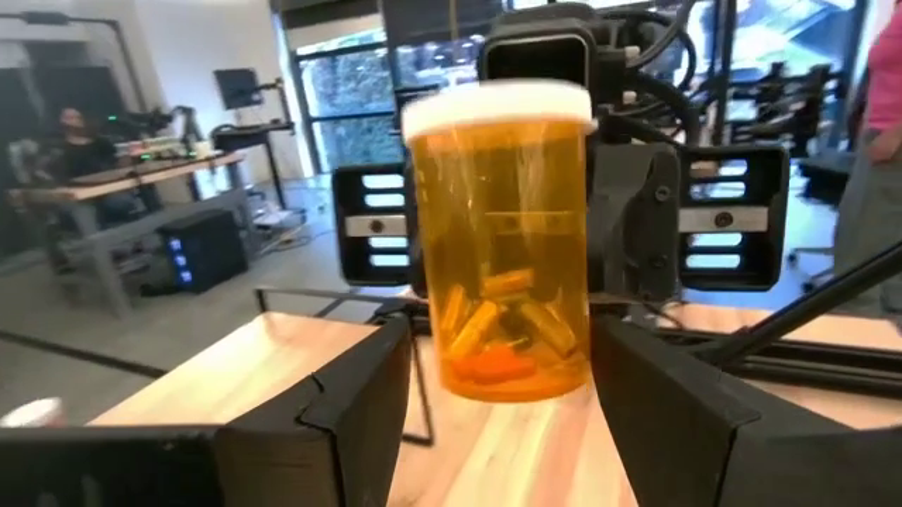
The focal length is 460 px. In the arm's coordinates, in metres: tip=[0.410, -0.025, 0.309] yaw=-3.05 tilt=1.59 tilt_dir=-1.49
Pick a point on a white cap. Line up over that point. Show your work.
White cap: pixel (505, 99)
Where the gripper would land: (497, 337)
Error right in the picture ≈ 0.003 m
Error up in the picture ≈ -0.003 m
Picture right, in the arm's axes = (cos(yaw), sin(yaw)) = (cos(-3.05), sin(-3.05)) = (-0.996, -0.091)
Picture up, in the arm's axes = (-sin(yaw), cos(yaw)) = (0.091, -0.996)
Move = error right * picture right + error up * picture up = 0.003 * (-0.996, -0.091) + (-0.003) * (0.091, -0.996) = (-0.003, 0.003) m
New position = tip + move = (0.410, -0.025) + (-0.003, 0.003) = (0.407, -0.022) m
Distance to move = sqrt((-0.003)^2 + 0.003^2) = 0.004 m
Lined up before moving (within 0.02 m)? 0.004 < 0.02, so yes
